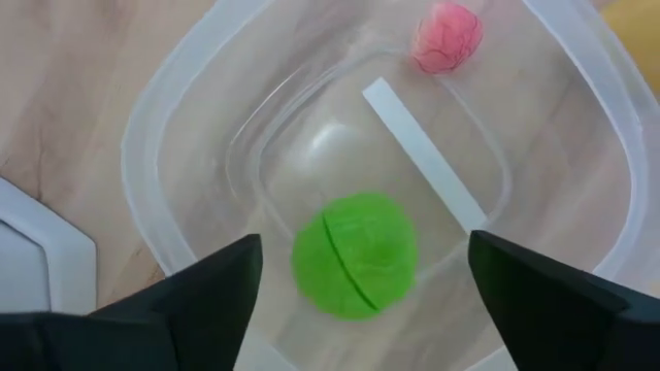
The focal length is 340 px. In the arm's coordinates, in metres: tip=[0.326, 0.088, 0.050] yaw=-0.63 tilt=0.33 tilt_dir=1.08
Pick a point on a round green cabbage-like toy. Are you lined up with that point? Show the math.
Round green cabbage-like toy: pixel (354, 258)
Where the gripper would land: (362, 239)
Gap right in the image ≈ -0.003 m
Gap up in the image ≈ -0.006 m
Image right, in the arm's axes = (cos(yaw), sin(yaw)) = (cos(-0.63), sin(-0.63)) = (0.808, -0.589)
Image up, in the arm's axes = (-sin(yaw), cos(yaw)) = (0.589, 0.808)
Move = gap right × image right + gap up × image up = -0.003 × (0.808, -0.589) + (-0.006) × (0.589, 0.808) = (-0.006, -0.003) m
New position = tip + move = (0.326, 0.088) + (-0.006, -0.003) = (0.320, 0.085) m
Length of the move = √((-0.006)² + (-0.003)²) = 0.007 m
Lined up (within 0.02 m)? 0.007 < 0.02, so yes
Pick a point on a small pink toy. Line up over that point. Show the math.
Small pink toy: pixel (450, 32)
Where the gripper would land: (362, 239)
Gap right in the image ≈ 0.036 m
Gap up in the image ≈ 0.082 m
Image right, in the arm's axes = (cos(yaw), sin(yaw)) = (cos(-0.63), sin(-0.63)) = (0.808, -0.589)
Image up, in the arm's axes = (-sin(yaw), cos(yaw)) = (0.589, 0.808)
Move = gap right × image right + gap up × image up = 0.036 × (0.808, -0.589) + 0.082 × (0.589, 0.808) = (0.077, 0.045) m
New position = tip + move = (0.326, 0.088) + (0.077, 0.045) = (0.403, 0.133) m
Length of the move = √(0.077² + 0.045²) = 0.089 m
Already lined up (within 0.02 m)? 0.089 ≥ 0.02, so no
